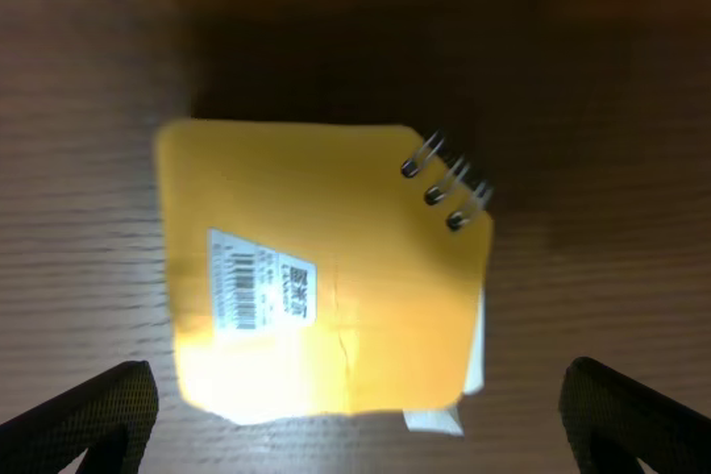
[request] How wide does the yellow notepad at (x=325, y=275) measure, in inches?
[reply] 3.1 in.
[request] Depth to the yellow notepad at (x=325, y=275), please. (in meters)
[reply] 0.104 m.
